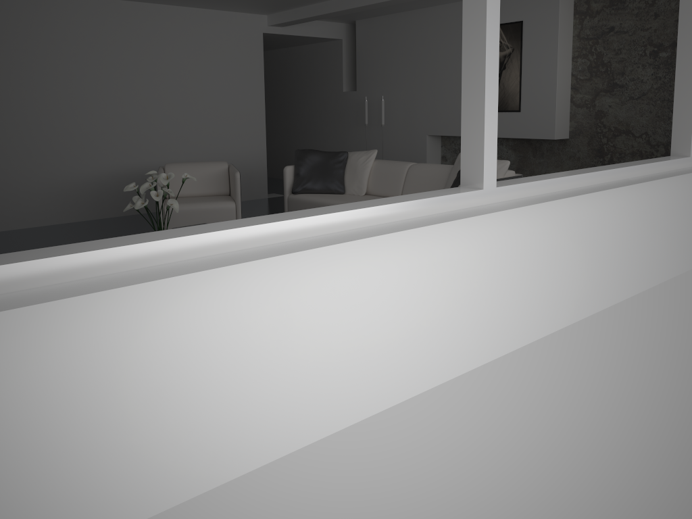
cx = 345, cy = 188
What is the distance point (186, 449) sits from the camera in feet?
6.20

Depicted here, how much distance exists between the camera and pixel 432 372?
2636 mm

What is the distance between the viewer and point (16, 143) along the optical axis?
628 cm

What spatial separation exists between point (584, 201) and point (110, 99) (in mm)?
5468

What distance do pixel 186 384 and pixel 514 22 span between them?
5.89 metres

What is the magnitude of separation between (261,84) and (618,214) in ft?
18.1

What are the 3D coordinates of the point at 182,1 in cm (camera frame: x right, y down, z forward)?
(-192, -219, 698)

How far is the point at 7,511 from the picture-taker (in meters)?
1.57

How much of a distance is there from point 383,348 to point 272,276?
66 cm

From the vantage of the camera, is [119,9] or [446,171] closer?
[446,171]

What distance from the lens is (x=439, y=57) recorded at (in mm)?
7543

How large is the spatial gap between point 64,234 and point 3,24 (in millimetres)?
2247

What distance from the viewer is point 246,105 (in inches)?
315

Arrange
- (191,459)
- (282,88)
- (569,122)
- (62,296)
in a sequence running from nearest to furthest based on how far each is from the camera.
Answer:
(62,296) < (191,459) < (569,122) < (282,88)

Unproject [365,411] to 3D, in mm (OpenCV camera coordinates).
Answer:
(77, 896, 2389)

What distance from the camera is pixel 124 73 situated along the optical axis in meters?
6.93

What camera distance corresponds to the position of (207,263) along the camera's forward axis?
1.45m

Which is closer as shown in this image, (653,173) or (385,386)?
(385,386)

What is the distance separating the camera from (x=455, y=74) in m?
7.37

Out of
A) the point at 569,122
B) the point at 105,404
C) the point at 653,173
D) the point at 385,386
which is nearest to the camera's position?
the point at 105,404

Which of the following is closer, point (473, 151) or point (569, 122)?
point (473, 151)

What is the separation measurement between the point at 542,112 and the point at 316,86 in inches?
161

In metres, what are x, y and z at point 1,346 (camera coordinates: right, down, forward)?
(-0.88, 0.40, 1.52)
